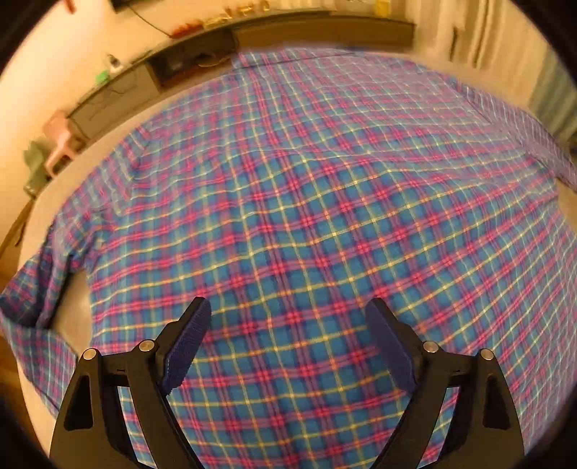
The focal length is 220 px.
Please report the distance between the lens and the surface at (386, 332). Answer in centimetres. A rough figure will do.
Around 8 centimetres
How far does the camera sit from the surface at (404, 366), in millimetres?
Around 62 millimetres
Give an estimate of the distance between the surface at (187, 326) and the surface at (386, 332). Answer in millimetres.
Around 81 millimetres
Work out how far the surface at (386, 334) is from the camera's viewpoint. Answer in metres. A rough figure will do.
Around 0.08 metres
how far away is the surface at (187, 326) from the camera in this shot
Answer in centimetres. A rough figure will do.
Around 8 centimetres
